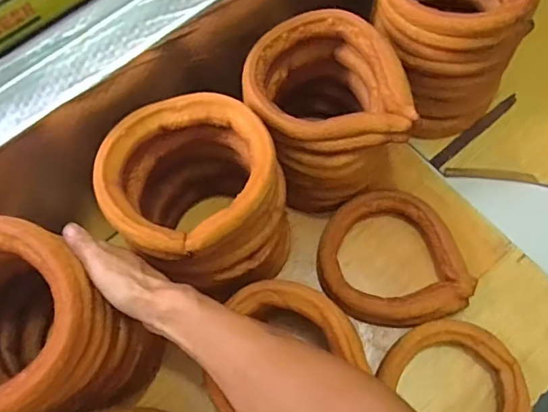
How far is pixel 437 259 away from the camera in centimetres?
71.7

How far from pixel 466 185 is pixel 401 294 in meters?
0.229

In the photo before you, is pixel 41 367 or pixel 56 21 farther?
pixel 56 21

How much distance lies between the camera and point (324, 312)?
1.900ft

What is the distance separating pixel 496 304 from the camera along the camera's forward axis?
2.371ft

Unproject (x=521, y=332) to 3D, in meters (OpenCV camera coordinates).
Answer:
(0.348, 0.177, 0.707)

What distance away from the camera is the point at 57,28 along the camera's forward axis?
0.542 m

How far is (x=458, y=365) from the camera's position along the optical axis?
0.699 meters

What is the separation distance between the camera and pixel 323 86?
766 mm

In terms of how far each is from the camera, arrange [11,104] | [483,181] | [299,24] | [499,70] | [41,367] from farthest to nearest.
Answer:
[483,181], [499,70], [299,24], [11,104], [41,367]

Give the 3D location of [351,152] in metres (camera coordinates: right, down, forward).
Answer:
(0.095, -0.066, 0.616)

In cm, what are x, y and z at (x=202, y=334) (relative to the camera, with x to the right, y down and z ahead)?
(-6.0, 10.7, 42.3)

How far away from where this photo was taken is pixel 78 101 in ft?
1.780

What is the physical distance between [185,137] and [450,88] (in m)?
0.363

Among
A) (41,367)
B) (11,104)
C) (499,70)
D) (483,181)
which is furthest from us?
(483,181)

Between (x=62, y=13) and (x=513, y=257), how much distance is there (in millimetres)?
677

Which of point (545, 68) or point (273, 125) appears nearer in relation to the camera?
point (273, 125)

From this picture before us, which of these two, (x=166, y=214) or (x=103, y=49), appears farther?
(x=166, y=214)

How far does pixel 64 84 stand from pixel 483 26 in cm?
48.2

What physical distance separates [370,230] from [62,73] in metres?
0.486

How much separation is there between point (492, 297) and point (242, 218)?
422mm

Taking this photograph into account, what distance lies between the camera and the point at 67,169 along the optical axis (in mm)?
684

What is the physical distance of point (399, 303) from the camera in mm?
681
